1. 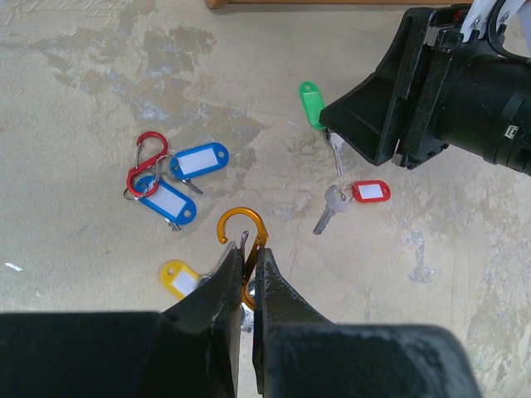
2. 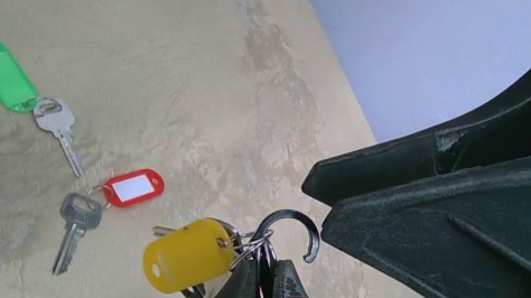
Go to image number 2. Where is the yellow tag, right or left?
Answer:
Left.
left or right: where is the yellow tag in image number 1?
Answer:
Left.
